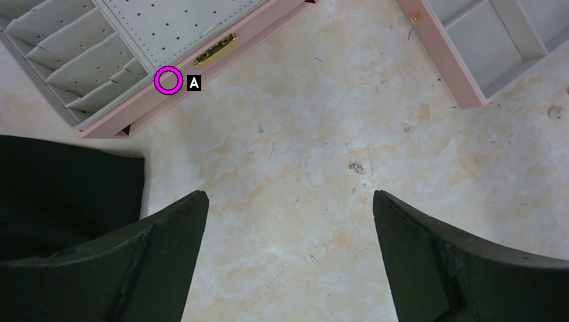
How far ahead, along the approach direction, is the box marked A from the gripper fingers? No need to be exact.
100 mm.
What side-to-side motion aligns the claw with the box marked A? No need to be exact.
88 mm left.
